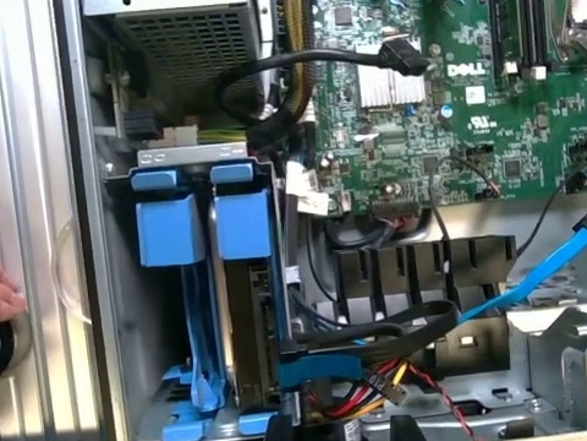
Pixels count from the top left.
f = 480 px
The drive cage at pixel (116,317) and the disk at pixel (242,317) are 5.0 centimetres apart.
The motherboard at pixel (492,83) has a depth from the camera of 33.8 centimetres.
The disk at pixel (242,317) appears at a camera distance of 20.3 centimetres.
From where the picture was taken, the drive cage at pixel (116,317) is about 19.0 centimetres away.
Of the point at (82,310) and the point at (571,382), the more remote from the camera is the point at (82,310).
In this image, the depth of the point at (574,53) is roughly 33.9 centimetres.
